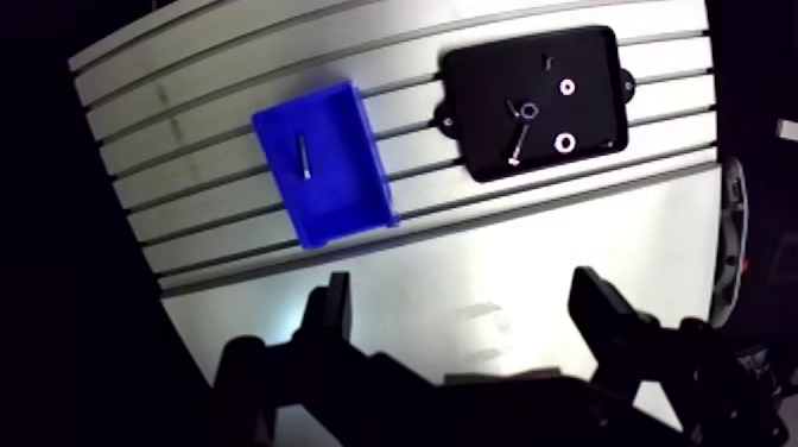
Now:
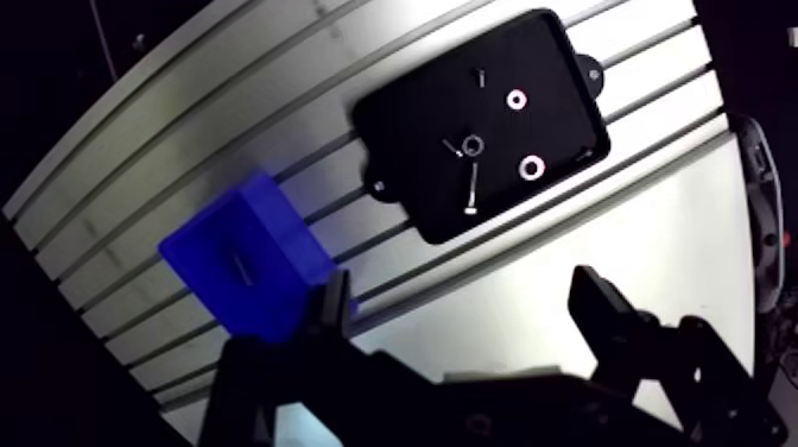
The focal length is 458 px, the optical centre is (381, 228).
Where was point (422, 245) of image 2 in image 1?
[466, 181]
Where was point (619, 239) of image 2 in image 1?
[616, 221]
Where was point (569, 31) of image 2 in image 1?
[620, 49]
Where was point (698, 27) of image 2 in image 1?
[711, 76]
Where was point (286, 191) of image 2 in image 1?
[367, 107]
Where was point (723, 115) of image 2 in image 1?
[715, 148]
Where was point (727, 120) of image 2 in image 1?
[716, 153]
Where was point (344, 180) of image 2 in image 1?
[418, 110]
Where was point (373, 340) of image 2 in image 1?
[398, 258]
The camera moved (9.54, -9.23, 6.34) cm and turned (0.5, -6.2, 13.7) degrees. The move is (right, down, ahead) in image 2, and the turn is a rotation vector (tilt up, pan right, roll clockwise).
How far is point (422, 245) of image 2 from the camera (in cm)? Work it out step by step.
In image 1: (466, 181)
Lens distortion: small
Without the rotation = (466, 181) rotated by (-0.5, 6.2, -13.7) degrees = (504, 159)
Shift in y = 159 − 245 = -86 px
Pixels from centre = 159 − 228 = -69 px
Depth = (focal length × move down − pixels from centre × move ahead) ÷ shift = (458 × (-9.23) − (-69) × 6.34) ÷ (-86) = (-4227.34 − (-437.46)) ÷ (-86) = -3789.88 ÷ (-86) = 44.1 cm
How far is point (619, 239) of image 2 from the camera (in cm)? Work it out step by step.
In image 1: (616, 221)
Lens distortion: too large to triangulate
Depth by eye ≈ 42.7 cm
